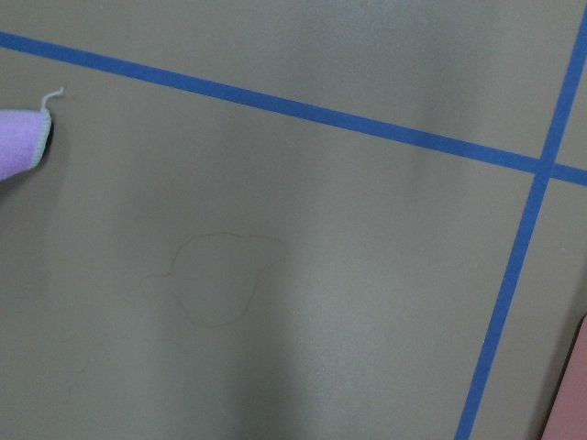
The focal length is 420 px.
If I'm looking through this camera, how far away is the spot at x=237, y=316? No need to be exact. Tell me briefly.

Roughly 12 inches.

From this vantage point, how far off is the spot at x=441, y=241? No need to be exact. Tell me briefly.

About 11 inches from the camera.

From the camera, how far is the spot at x=294, y=270? No need to be exact. Tell me briefly.

Depth: 12 inches.

Is the spot at x=182, y=223 nearer than 6 inches to the camera or not? True or false?

false

Find the depth of the spot at x=503, y=72. No need to be exact. Tell me briefly.

Looks like 11 inches.

I'd like the distance from the camera to the spot at x=270, y=297. No need to be exact. Tell me briefly.

12 inches.

